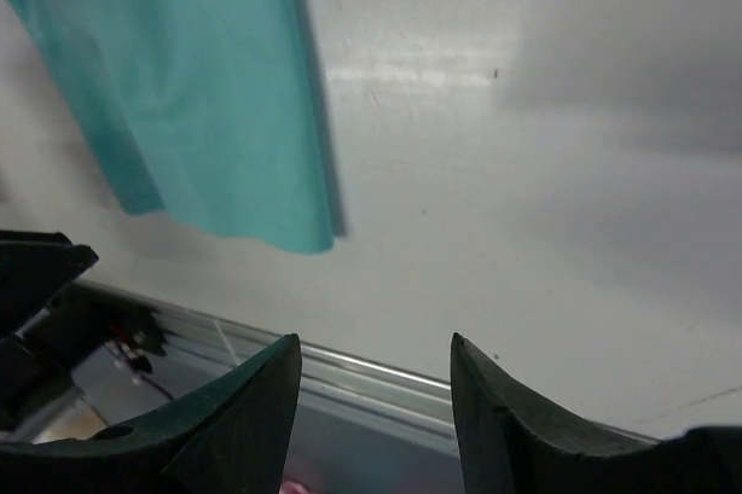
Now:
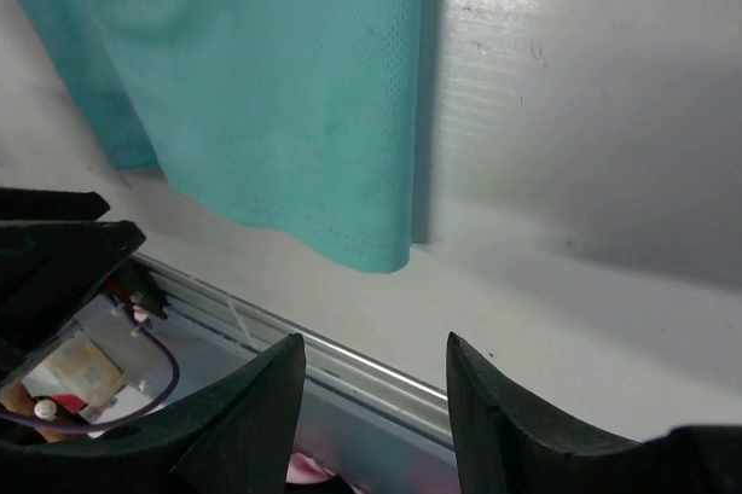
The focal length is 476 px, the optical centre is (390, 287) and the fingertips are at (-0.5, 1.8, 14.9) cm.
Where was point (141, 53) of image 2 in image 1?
[151, 126]
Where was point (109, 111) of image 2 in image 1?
[126, 169]
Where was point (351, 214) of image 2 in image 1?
[289, 214]
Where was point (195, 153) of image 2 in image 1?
[187, 190]
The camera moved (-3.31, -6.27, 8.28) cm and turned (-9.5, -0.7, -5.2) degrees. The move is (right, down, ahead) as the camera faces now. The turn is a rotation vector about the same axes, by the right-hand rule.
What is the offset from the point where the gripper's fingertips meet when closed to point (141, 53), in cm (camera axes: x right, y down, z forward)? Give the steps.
In image 1: (151, 126)
Lens distortion: small
With the camera's turn undone = (151, 126) rotated by (9.5, 0.7, 5.2) degrees = (160, 10)
Shift in y = 10 - 53 = -43 px
Pixels from centre = 10 - 287 = -277 px
Depth = (focal length * move down - pixels from centre * move ahead) / shift = (476 * (-6.27) - (-277) * 8.28) / (-43) = (-2984.52 - (-2293.56)) / (-43) = -690.96 / (-43) = 16.1 cm
Right of the camera ≈ -8.6 cm
Down from the camera ≈ -8.1 cm
From the fingertips = (right, down, depth) - fingertips = (-8.6, -8.1, 16.1) - (-0.5, 1.8, 14.9) = (-8.1, -9.9, 1.2) cm
Is that point where the fingertips would close? no
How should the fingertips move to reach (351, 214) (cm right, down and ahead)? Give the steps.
In image 1: (289, 214)
Lens distortion: small
With the camera's turn undone = (289, 214) rotated by (9.5, 0.7, 5.2) degrees = (302, 122)
Shift in y = 122 - 214 = -92 px
Pixels from centre = 122 - 287 = -165 px
Depth = (focal length * move down - pixels from centre * move ahead) / shift = (476 * (-6.27) - (-165) * 8.28) / (-92) = (-2984.52 - (-1366.2)) / (-92) = -1618.32 / (-92) = 17.6 cm
Right of the camera = (x - centre x) * depth / focal length = (351 - 390) * 17.6 / 476 = -1.4 cm
Down from the camera = (y - centre y) * depth / focal length = (214 - 287) * 17.6 / 476 = -2.7 cm
From the fingertips = (right, down, depth) - fingertips = (-1.4, -2.7, 17.6) - (-0.5, 1.8, 14.9) = (-0.9, -4.5, 2.7) cm
Is that point where the fingertips would close? no
